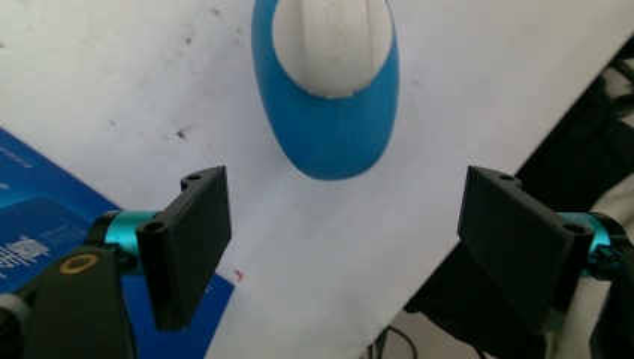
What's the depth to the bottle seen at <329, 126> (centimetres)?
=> ~10.8 cm
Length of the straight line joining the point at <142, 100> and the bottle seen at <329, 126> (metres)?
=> ~0.225 m
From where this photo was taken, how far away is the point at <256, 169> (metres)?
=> ~0.283 m
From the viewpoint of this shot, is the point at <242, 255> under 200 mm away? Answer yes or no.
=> no
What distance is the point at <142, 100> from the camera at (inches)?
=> ~10.6 in
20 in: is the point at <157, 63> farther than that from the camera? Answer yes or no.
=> no
